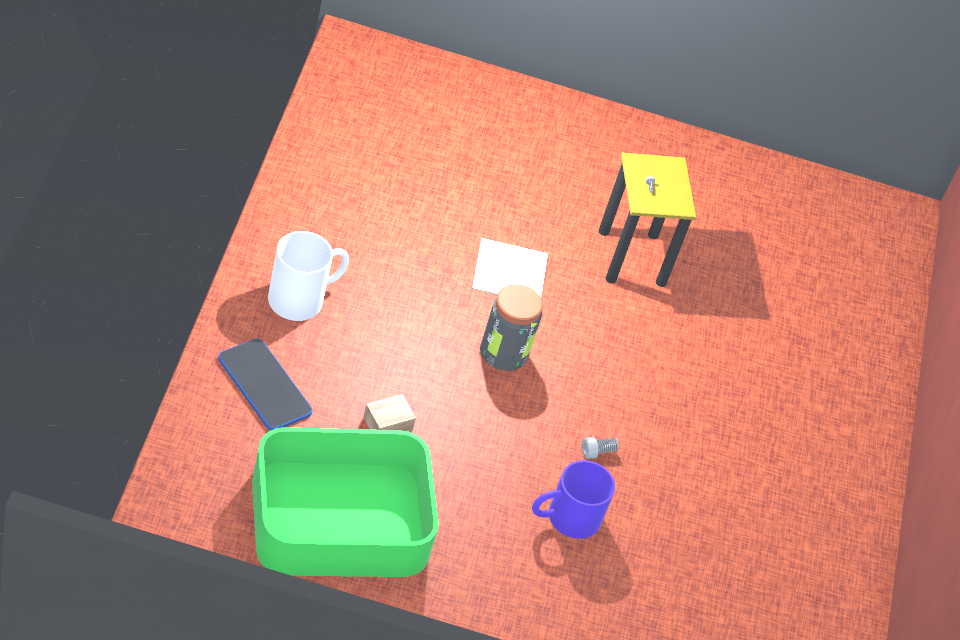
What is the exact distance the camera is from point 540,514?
10.227ft

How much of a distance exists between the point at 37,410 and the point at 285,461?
1.223 meters

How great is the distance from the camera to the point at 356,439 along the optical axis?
10.158 feet

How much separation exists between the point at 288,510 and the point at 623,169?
75.3cm

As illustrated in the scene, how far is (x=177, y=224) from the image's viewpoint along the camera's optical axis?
14.985ft

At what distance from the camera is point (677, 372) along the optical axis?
11.051 feet

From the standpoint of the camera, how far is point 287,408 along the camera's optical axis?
10.414ft

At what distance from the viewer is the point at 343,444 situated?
3.102 m

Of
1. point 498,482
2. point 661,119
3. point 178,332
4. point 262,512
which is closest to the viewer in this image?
point 262,512

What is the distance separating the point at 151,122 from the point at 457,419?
173.3 cm

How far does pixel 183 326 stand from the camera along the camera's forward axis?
4.402 metres

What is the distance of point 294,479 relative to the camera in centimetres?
310.5

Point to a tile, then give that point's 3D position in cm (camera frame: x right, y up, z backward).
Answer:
[508,267], at (4.3, 8.0, -343.5)

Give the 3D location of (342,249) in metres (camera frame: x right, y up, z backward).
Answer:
(-0.200, 0.102, -3.276)

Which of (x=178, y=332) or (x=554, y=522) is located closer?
(x=554, y=522)

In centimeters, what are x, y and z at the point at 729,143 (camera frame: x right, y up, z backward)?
(41.0, 29.0, -371.0)

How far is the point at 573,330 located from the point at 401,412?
13.46 inches

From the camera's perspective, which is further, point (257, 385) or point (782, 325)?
point (782, 325)

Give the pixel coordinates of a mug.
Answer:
[302, 275]
